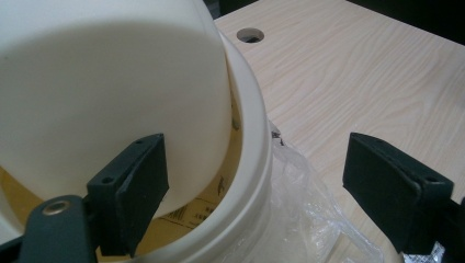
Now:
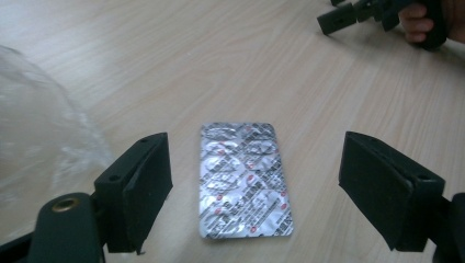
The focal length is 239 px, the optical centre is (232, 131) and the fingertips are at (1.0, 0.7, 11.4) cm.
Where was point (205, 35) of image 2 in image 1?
[364, 106]
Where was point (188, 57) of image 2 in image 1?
[355, 128]
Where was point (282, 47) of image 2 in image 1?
[436, 123]
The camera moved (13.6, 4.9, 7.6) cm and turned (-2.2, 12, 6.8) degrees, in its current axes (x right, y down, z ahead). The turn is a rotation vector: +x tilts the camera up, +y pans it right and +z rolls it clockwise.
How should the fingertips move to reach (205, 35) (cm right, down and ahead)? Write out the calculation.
Match in image 1: (364, 106)
Lens distortion: small
With the camera's turn undone = (364, 106) rotated by (2.2, -12, -6.8) degrees = (301, 88)
Shift in x = 301 - 205 = 96 px
Pixels from centre = 301 - 232 = 69 px
Depth = (focal length * move right - pixels from centre * move ahead) / shift = (239 * 13.6 - 69 * 7.6) / 96 = (3250.4 - 524.4) / 96 = 2726 / 96 = 28.4 cm
Right of the camera = (x - centre x) * depth / focal length = (205 - 232) * 28.4 / 239 = -3.2 cm
Down from the camera = (y - centre y) * depth / focal length = (35 - 131) * 28.4 / 239 = -11.4 cm
Offset = (right, down, depth) - fingertips = (-3.2, -11.4, 28.4) - (1.0, 0.7, 11.4) = (-4.2, -12.1, 17.0) cm
Would the fingertips close on that exact spot? no
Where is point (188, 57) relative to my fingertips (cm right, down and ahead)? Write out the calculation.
Match in image 1: (355, 128)
Lens distortion: small
With the camera's turn undone = (355, 128) rotated by (2.2, -12, -6.8) degrees = (296, 109)
Shift in x = 296 - 188 = 108 px
Pixels from centre = 296 - 232 = 64 px
Depth = (focal length * move right - pixels from centre * move ahead) / shift = (239 * 13.6 - 64 * 7.6) / 108 = (3250.4 - 486.4) / 108 = 2764 / 108 = 25.6 cm
Right of the camera = (x - centre x) * depth / focal length = (188 - 232) * 25.6 / 239 = -4.7 cm
Down from the camera = (y - centre y) * depth / focal length = (57 - 131) * 25.6 / 239 = -7.9 cm
Offset = (right, down, depth) - fingertips = (-4.7, -7.9, 25.6) - (1.0, 0.7, 11.4) = (-5.7, -8.6, 14.2) cm
Would the fingertips close on that exact spot? no
